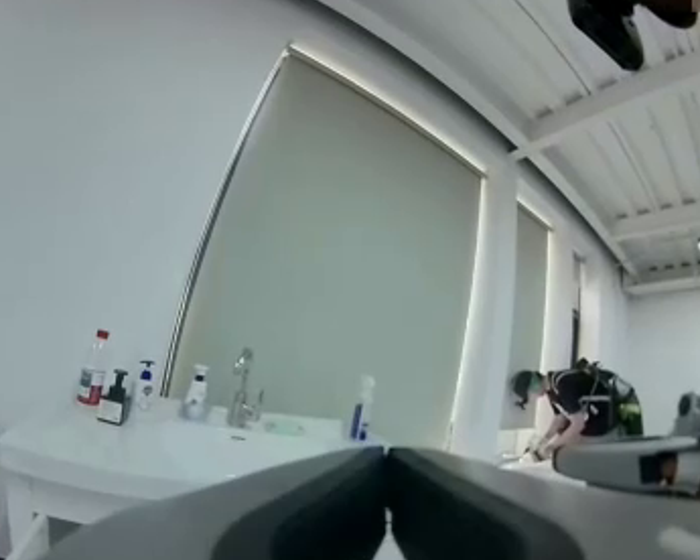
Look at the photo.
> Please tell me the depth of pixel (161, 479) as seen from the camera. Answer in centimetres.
In this image, the depth of pixel (161, 479) is roughly 42.0 cm.
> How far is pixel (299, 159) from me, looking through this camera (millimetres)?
Pixel (299, 159) has a depth from the camera of 1371 mm.
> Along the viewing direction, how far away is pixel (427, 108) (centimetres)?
The distance between the lens and pixel (427, 108) is 166.2 cm.
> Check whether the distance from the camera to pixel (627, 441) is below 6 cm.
No
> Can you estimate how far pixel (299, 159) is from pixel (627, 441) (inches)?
As the crow flies, pixel (627, 441) to pixel (299, 159) is 57.5 in.
